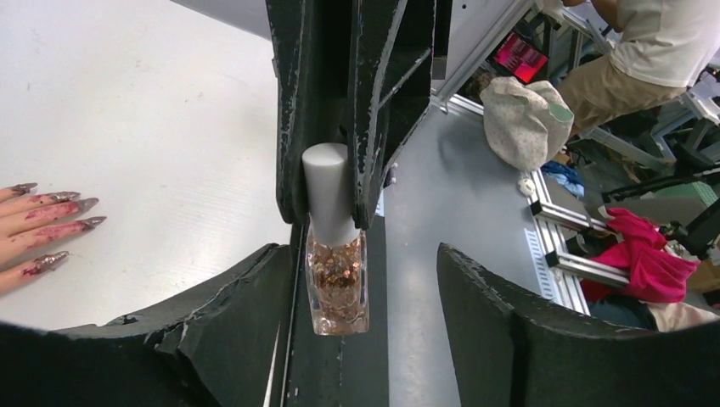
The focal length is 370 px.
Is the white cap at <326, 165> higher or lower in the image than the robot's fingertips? higher
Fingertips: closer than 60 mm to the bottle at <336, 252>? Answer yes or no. yes
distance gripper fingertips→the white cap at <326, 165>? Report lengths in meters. 0.052
